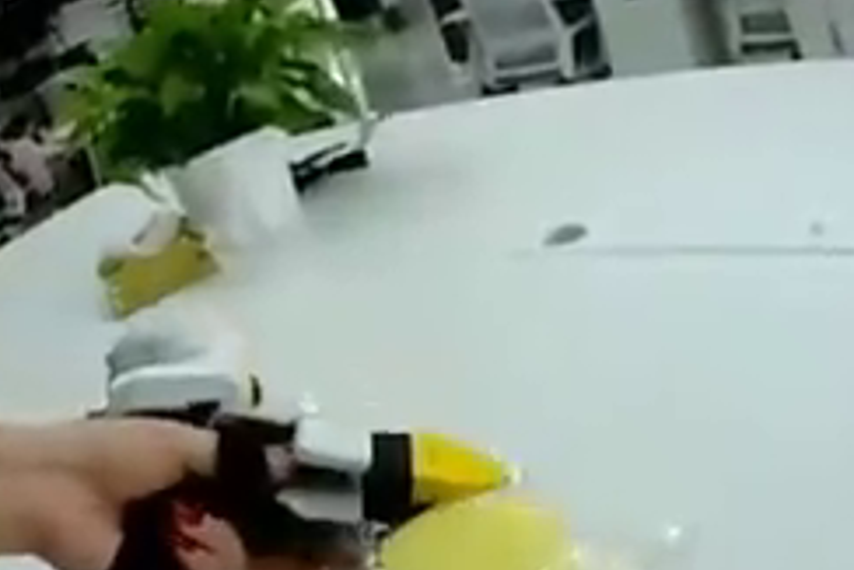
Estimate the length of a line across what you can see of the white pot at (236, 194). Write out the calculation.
Physical span ≈ 13.3 cm
Edge pixels: (191, 219), (288, 171)
Span in the image = √((288 - 191)² + (219 - 171)²) = 108 px
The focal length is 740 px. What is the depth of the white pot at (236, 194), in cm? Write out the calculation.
Depth = focal length × physical span / span in the image = 740 × 13.3 / 108 = 91.1 cm
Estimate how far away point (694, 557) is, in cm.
27.3
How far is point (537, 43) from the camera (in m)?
3.209
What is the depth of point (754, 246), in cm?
46.5
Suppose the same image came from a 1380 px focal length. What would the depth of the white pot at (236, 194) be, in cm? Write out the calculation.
Depth = focal length × physical span / span in the image = 1380 × 13.3 / 108 = 169.9 cm
